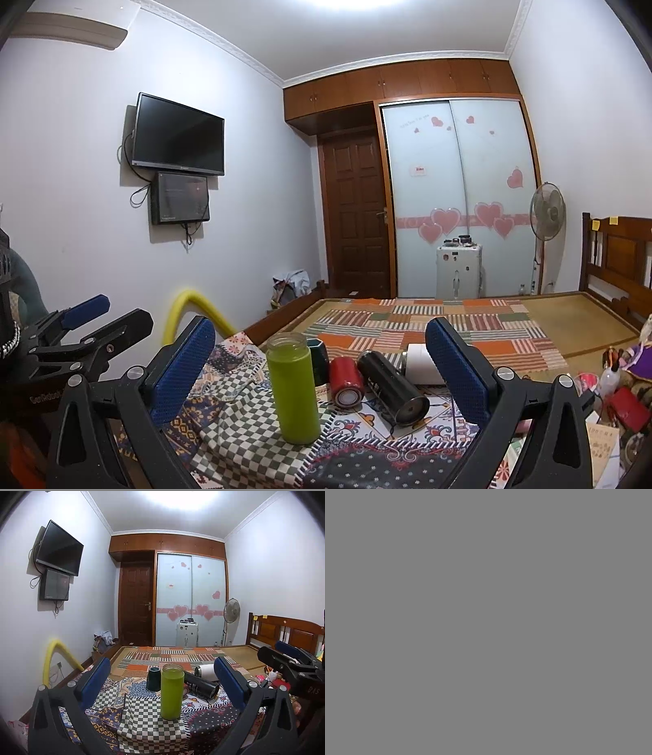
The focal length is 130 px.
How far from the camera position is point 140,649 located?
57.98 inches

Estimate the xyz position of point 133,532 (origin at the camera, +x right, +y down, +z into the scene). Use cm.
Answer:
(-61.7, -188.6, 210.2)

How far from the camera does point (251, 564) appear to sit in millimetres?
1472

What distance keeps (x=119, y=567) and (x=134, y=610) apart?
1.207 m

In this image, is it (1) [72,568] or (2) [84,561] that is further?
(2) [84,561]

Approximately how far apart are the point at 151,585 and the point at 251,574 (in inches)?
85.70

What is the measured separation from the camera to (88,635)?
1676 millimetres

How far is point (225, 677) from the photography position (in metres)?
0.085

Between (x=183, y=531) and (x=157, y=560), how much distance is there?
905 millimetres

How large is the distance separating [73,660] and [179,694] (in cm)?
145.3

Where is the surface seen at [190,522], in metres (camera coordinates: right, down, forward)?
(0.509, -1.863, 1.731)

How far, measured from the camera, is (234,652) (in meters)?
1.357

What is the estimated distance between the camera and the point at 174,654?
53.37 inches

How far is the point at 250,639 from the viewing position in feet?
5.218

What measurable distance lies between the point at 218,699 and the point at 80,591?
1828 millimetres

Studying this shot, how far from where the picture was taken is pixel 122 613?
2967 millimetres

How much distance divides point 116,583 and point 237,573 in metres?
2.726

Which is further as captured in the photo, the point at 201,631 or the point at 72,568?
the point at 201,631

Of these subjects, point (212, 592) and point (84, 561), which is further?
point (212, 592)

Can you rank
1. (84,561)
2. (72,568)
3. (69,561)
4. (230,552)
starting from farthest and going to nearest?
(230,552) > (84,561) > (72,568) > (69,561)

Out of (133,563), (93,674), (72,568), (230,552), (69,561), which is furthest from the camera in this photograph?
(133,563)

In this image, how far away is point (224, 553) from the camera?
222.8 cm

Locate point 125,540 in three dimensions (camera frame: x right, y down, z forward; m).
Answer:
(-0.771, -1.719, 2.137)
